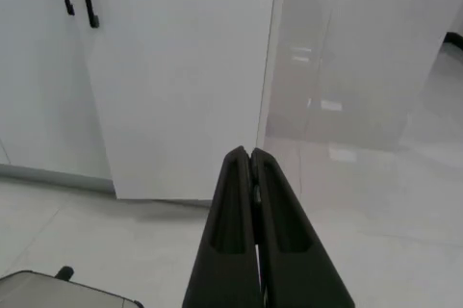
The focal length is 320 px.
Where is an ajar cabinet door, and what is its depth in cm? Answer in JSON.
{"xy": [181, 89], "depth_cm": 75.4}
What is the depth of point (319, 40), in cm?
120.9
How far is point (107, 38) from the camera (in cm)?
71.3
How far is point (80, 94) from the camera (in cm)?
83.0
